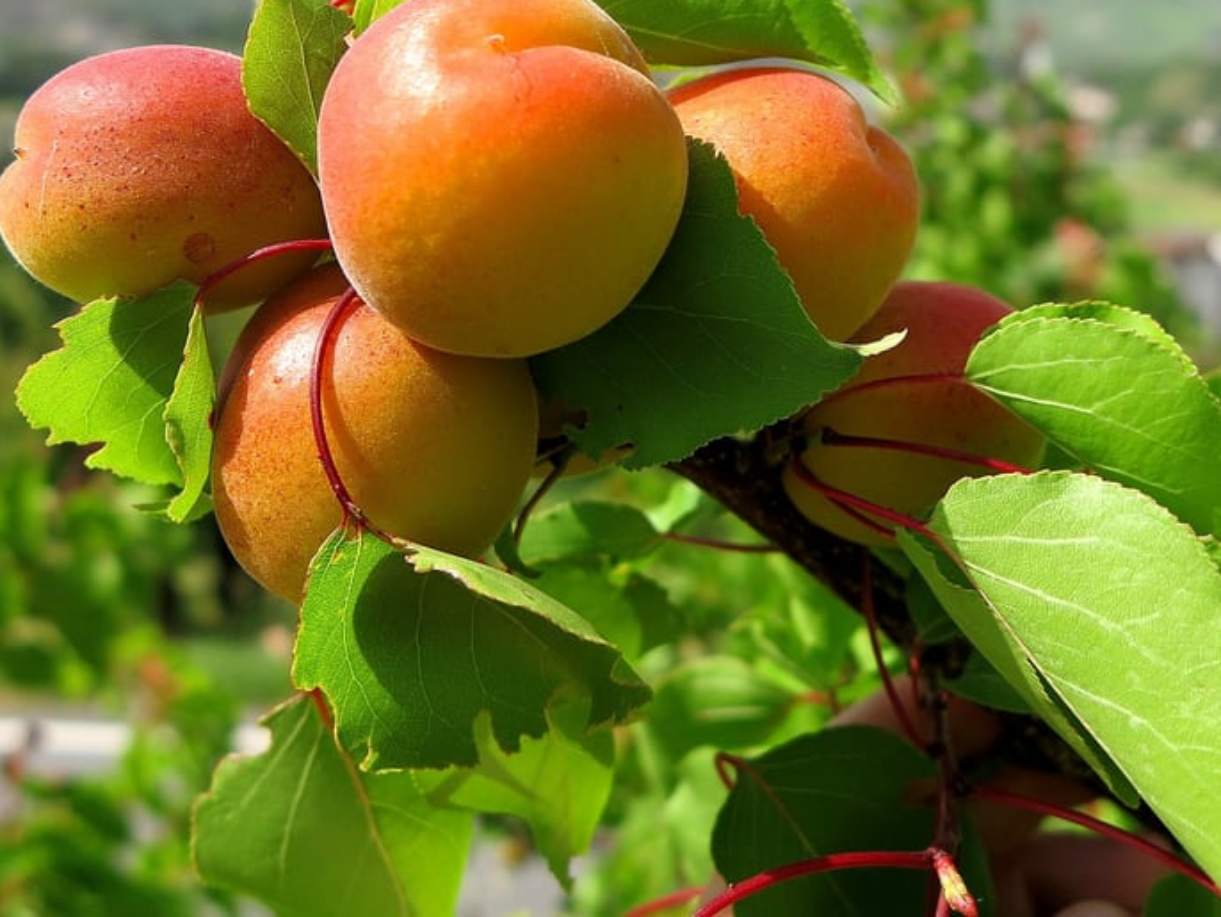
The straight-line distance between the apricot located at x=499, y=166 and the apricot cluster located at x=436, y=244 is 1.3 cm.
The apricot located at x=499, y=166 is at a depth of 25.0 cm.
